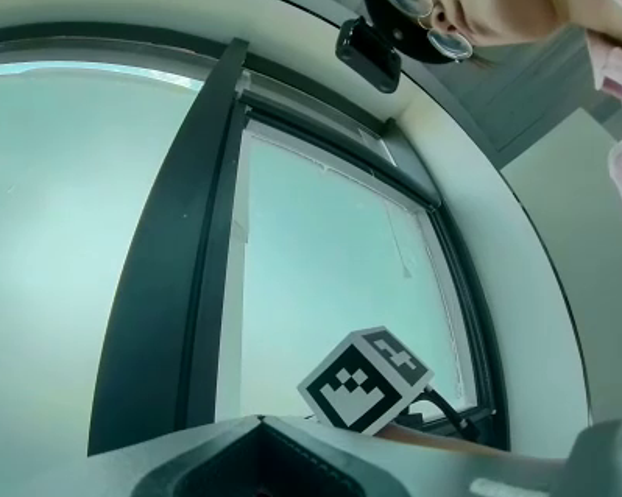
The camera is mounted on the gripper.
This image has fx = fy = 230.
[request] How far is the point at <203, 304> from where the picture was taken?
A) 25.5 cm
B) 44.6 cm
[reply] A)
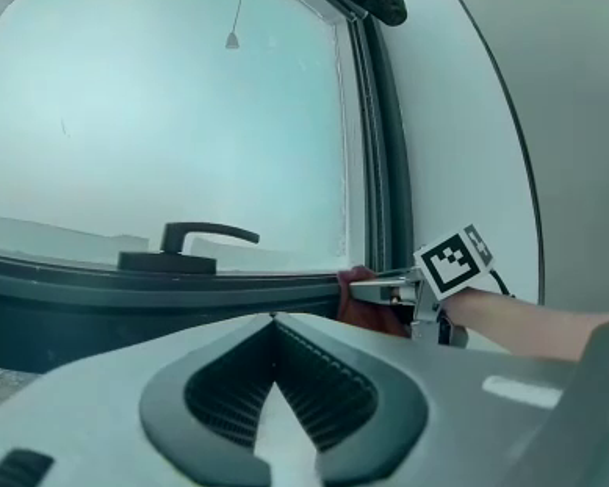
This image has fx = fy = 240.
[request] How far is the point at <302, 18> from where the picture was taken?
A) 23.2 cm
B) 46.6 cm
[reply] B)
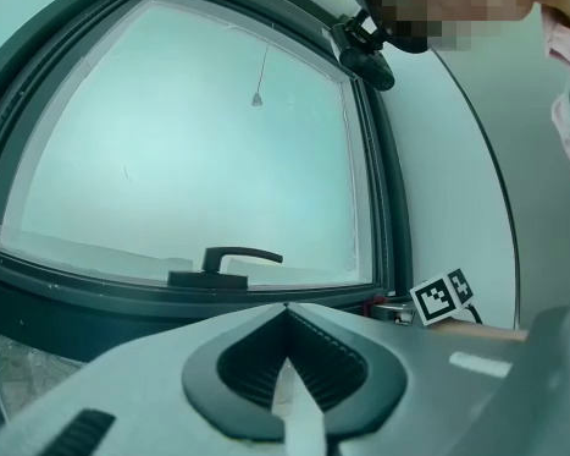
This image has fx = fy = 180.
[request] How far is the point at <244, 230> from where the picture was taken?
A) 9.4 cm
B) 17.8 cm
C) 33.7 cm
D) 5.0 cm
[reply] C)
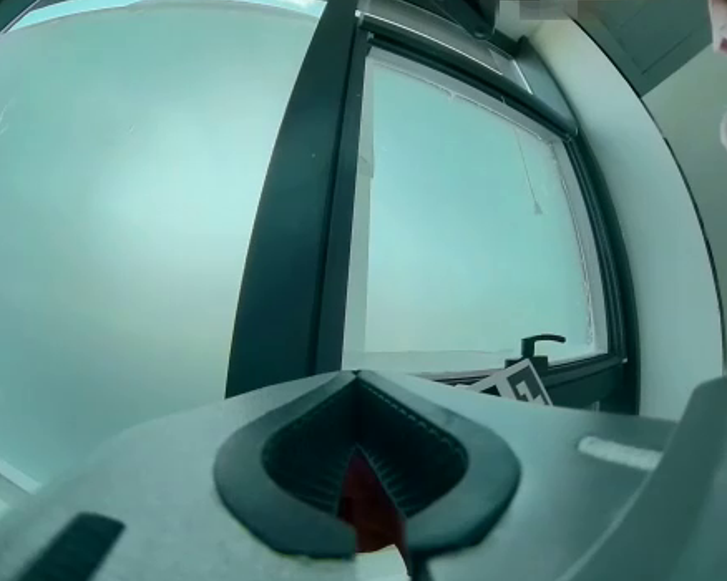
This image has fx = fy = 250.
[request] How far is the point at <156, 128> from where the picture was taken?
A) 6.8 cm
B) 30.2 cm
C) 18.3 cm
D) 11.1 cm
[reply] B)
